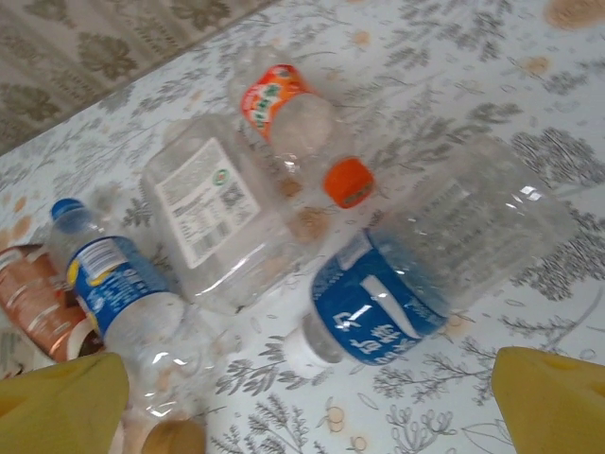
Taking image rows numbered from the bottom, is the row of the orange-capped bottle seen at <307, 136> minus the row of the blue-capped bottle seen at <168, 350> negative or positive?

Positive.

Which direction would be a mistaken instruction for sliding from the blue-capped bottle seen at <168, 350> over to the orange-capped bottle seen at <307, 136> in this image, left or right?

Left.

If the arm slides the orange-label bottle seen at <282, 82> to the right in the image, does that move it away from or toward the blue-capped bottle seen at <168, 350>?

Away from.

